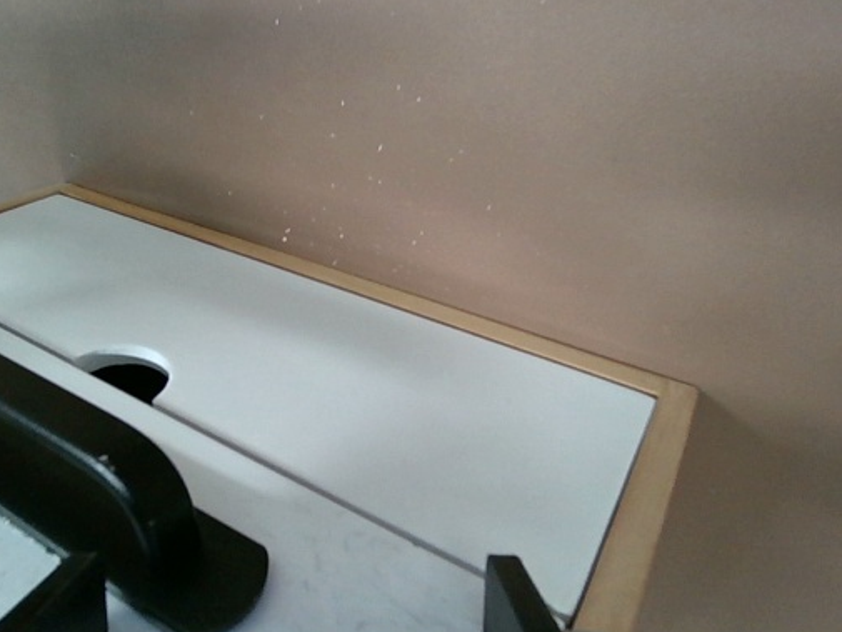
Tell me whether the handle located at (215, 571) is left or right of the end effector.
The answer is left.
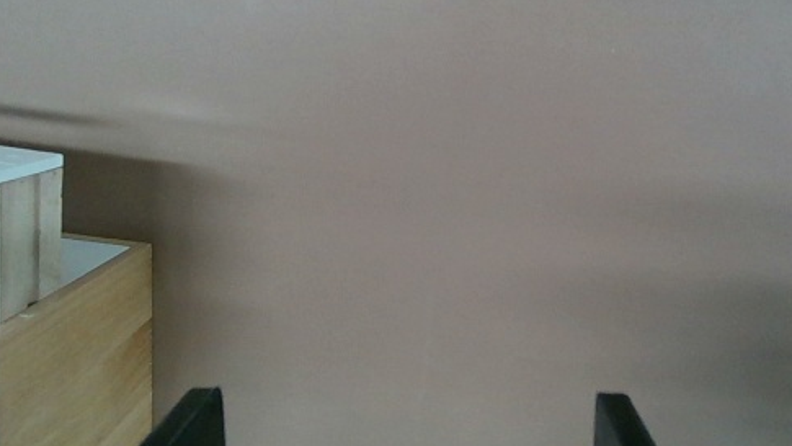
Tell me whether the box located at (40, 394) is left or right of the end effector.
The answer is left.
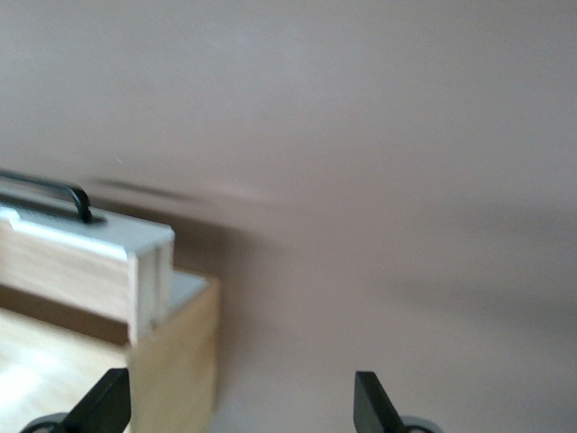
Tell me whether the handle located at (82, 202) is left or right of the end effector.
The answer is left.
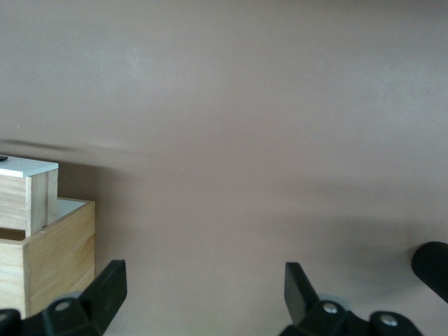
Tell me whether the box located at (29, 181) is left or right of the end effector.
The answer is left.
